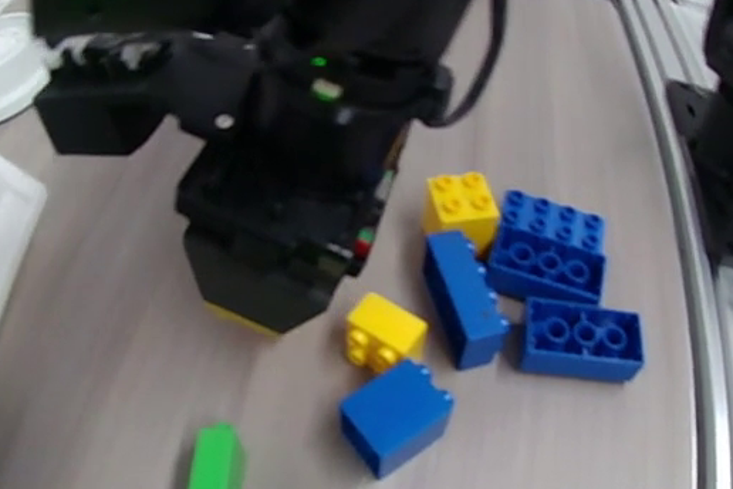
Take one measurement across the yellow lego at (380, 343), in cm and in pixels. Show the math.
Real span ≈ 3.3 cm
Endpoints: (369, 367), (399, 307)
Apparent span = sqrt((399 - 369)^2 + (367 - 307)^2) = 67 px
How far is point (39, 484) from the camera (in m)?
0.26
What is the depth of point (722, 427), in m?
0.25
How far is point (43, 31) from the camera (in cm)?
10.5
